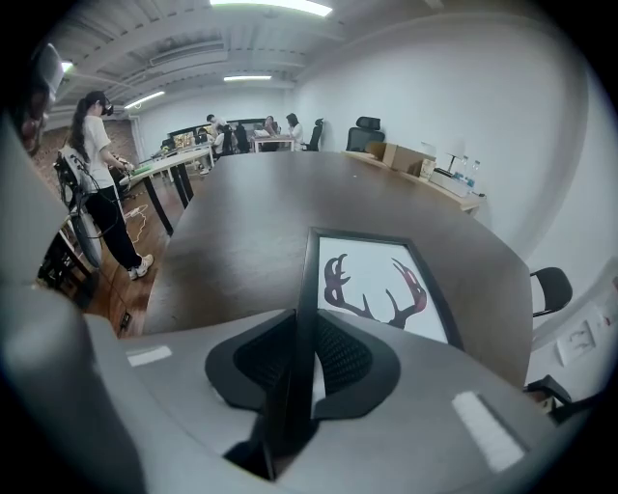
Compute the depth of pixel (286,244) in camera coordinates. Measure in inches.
The depth is 7.0 inches.
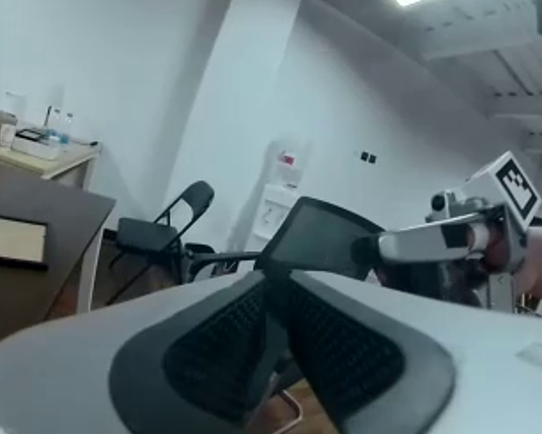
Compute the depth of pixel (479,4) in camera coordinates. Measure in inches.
The depth is 52.6 inches.
